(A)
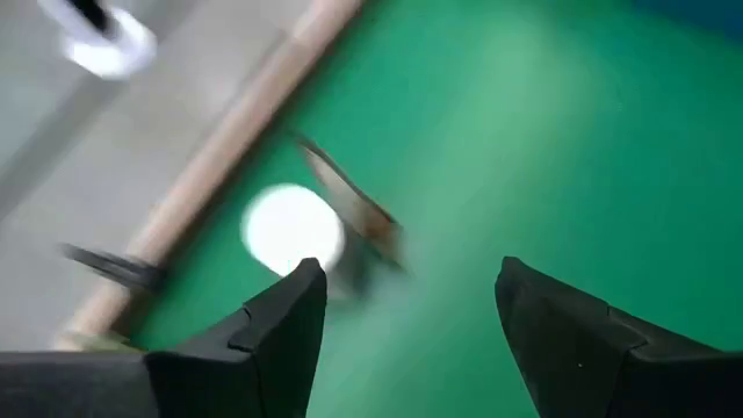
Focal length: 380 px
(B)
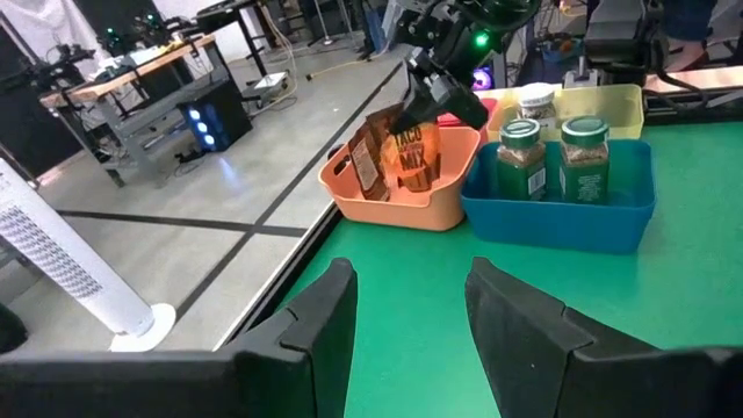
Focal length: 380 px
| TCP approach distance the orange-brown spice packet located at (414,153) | 0.374 m. |
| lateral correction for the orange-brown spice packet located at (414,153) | Right. |
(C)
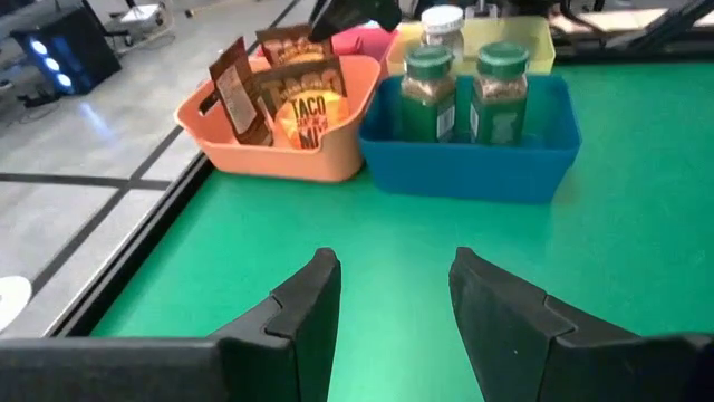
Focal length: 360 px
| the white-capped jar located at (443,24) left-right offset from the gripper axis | Right: 0.079 m. |
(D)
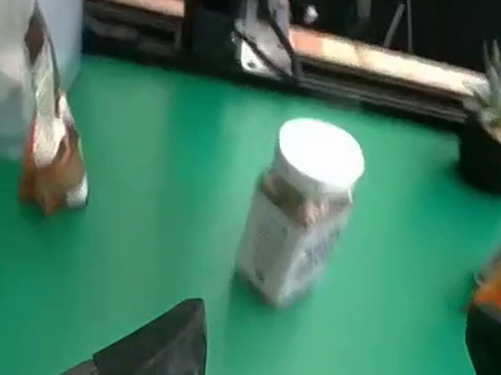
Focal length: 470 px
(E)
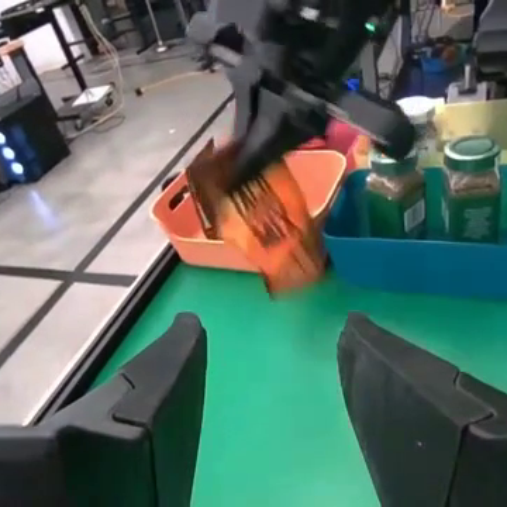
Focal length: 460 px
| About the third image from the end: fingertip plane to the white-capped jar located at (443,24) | 0.338 m. |
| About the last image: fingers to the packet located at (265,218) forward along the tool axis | 0.241 m. |
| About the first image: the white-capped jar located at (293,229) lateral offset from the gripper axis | Left: 0.053 m. |
